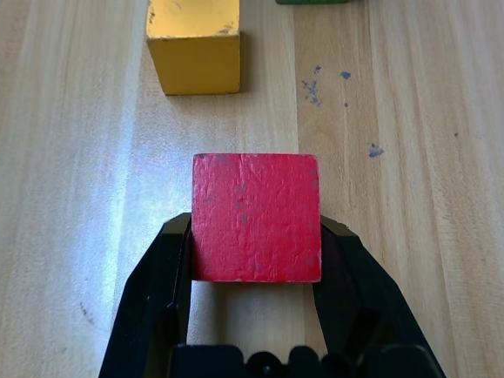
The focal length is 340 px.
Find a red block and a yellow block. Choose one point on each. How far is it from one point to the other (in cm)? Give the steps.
Red block: pixel (255, 200), depth ~ 10.7 cm
Yellow block: pixel (193, 38), depth ~ 13.9 cm
Offset in the image plane ~ 7.0 cm
Depth offset = 13.9 - 10.7 = 3.2 cm
Total distance = sqrt(offset in the image plane**2 + depth offset**2) = sqrt(7.0**2 + 3.2**2) = 7.7 cm
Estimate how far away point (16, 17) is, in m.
0.20
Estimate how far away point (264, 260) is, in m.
0.10
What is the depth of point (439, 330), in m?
0.13
